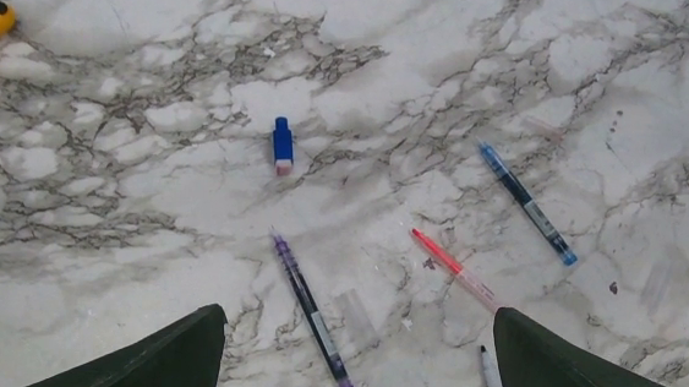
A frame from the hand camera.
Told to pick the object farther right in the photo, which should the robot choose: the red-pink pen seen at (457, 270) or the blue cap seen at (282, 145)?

the red-pink pen

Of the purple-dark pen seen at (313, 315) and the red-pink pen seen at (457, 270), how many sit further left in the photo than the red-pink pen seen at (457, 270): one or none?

one

